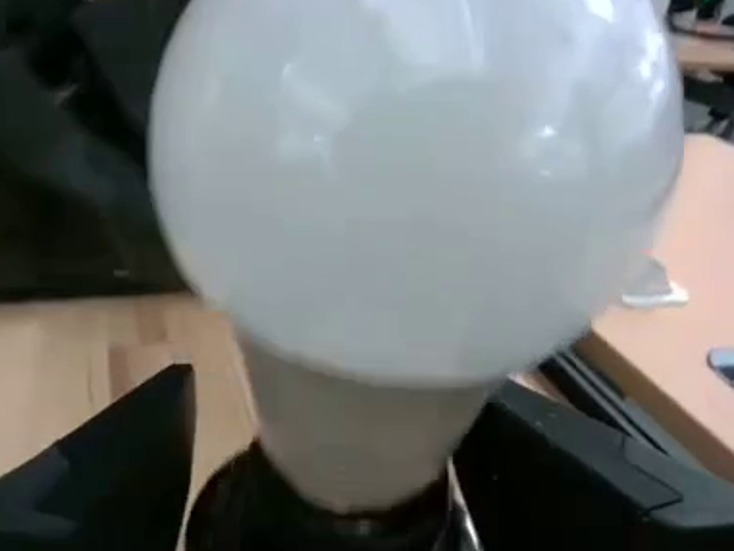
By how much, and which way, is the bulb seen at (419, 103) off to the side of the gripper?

Right: 0.2 centimeters

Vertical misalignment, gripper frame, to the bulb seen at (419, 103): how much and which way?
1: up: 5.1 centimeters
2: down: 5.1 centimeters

1

